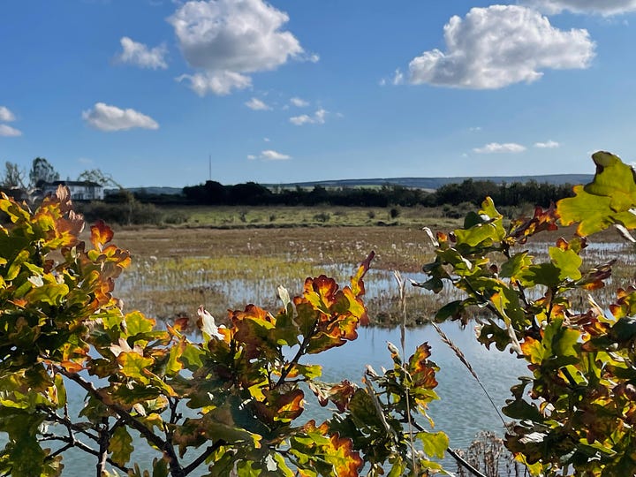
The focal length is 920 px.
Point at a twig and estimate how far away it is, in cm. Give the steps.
Location: (404, 355)
Edge pixels: (397, 270), (414, 473)
Size in pixels = √((414 - 397)² + (473 - 270)²) = 204 px
Actual size ≈ 40.0 cm
Depth = focal length × actual size / size in pixels = 920 × 40.0 / 204 = 180.4 cm
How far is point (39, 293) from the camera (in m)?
1.78
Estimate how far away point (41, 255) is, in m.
1.81
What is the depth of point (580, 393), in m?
1.78
